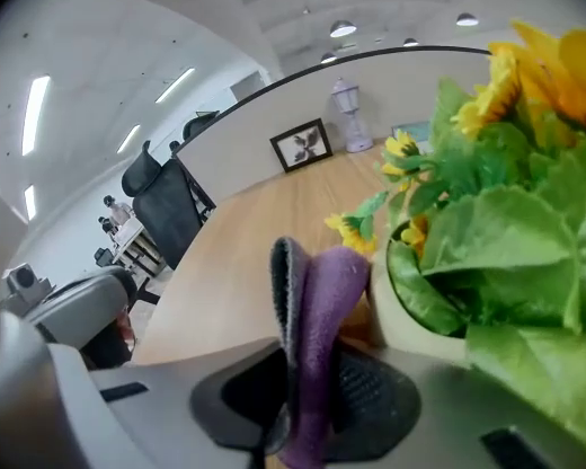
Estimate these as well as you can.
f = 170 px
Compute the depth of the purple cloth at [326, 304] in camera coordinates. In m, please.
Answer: 0.080 meters.
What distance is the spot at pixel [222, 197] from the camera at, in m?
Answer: 0.617 meters.
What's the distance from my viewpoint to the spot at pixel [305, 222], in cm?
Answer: 27.2 centimeters.
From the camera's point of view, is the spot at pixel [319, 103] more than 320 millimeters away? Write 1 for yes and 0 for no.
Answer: 1
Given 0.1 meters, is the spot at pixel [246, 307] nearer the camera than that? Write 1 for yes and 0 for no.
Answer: 0
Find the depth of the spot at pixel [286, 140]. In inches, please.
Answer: 17.9 inches.
